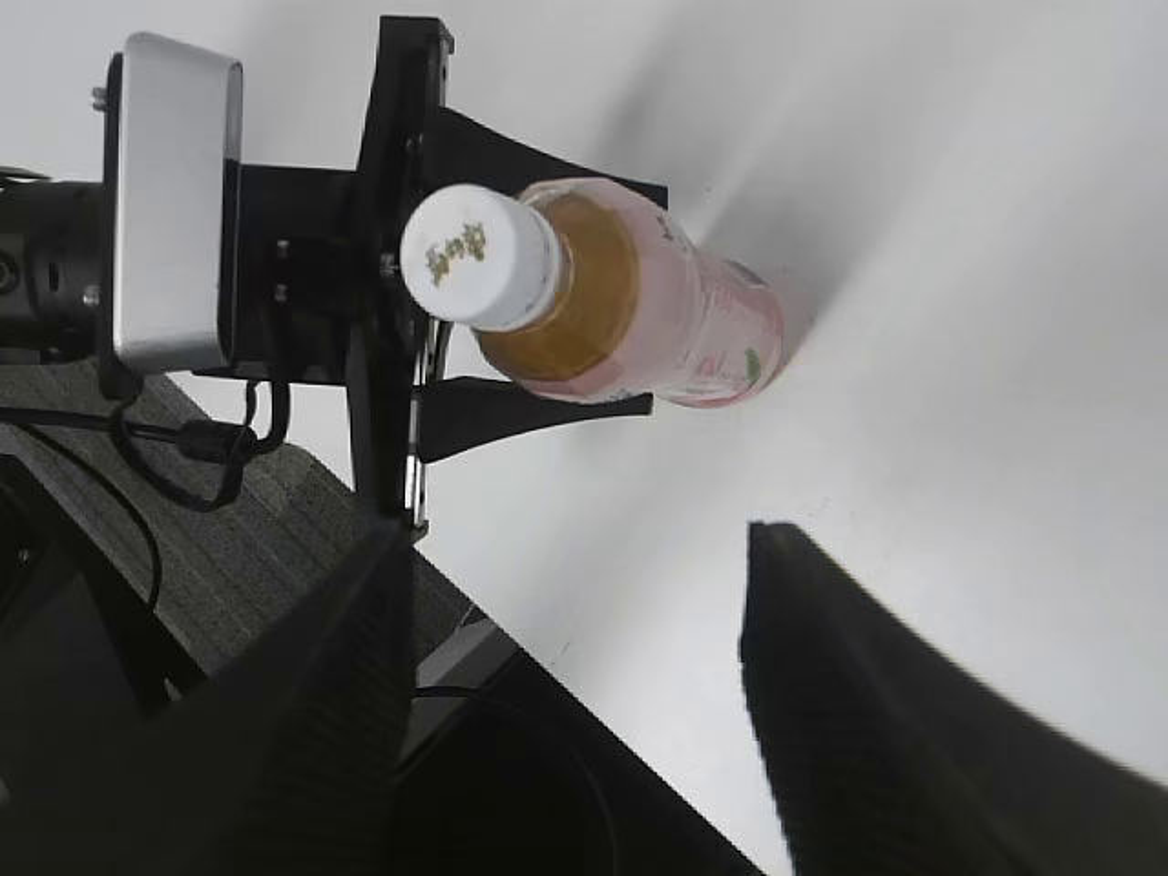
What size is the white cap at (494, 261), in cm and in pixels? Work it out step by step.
True size: about 3.9 cm
Edge pixels: (402, 238), (558, 277)
Apparent size = sqrt((558 - 402)^2 + (277 - 238)^2) = 161 px
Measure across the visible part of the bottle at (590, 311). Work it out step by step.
True size: about 6.4 cm
Edge pixels: (587, 402), (595, 179)
Apparent size = sqrt((595 - 587)^2 + (402 - 179)^2) = 223 px
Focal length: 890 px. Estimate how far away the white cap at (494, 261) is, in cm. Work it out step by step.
Depth = focal length * true size / apparent size = 890 * 3.9 / 161 = 21.6 cm
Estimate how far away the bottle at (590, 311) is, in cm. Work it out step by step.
Depth = focal length * true size / apparent size = 890 * 6.4 / 223 = 25.5 cm
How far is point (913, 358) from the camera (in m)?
0.357
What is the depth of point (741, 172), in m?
0.388
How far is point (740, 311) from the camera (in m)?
0.315
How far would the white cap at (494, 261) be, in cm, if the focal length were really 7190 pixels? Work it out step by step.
Depth = focal length * true size / apparent size = 7190 * 3.9 / 161 = 174.2 cm
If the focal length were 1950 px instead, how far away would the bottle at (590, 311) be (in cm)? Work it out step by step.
Depth = focal length * true size / apparent size = 1950 * 6.4 / 223 = 56.0 cm
